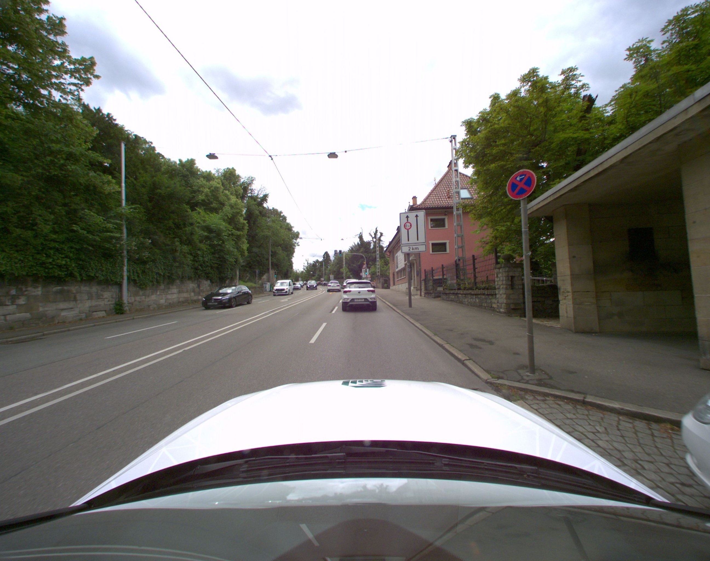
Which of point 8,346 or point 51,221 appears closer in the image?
point 8,346

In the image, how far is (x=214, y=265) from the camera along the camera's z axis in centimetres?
2171

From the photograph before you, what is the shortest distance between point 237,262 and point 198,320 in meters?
15.8

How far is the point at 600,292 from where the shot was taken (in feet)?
20.9

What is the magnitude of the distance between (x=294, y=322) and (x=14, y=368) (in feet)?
20.9

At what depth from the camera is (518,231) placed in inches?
327

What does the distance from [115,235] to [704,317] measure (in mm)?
17545

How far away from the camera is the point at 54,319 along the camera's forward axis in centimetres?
1055

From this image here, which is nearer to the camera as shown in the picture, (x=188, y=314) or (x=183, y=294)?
(x=188, y=314)

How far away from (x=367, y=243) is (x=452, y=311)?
152ft

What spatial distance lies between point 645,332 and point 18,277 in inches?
751

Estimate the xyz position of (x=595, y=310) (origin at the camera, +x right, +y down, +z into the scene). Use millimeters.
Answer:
(5421, 711, 6121)

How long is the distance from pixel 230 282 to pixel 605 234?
2656 cm

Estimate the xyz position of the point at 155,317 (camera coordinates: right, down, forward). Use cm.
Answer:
(-997, 187, 1293)

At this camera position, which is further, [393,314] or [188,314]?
[188,314]

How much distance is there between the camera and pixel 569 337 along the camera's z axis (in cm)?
568

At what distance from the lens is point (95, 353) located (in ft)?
19.6

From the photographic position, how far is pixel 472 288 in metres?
11.7

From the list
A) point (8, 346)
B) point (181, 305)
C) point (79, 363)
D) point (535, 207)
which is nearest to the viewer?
point (79, 363)

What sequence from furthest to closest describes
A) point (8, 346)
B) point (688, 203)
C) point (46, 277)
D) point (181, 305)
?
point (181, 305)
point (46, 277)
point (8, 346)
point (688, 203)

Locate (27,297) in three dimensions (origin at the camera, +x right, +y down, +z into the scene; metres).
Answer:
(-12.19, 0.68, 9.74)

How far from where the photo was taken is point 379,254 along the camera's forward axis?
180ft

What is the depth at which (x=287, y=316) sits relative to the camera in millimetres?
11532
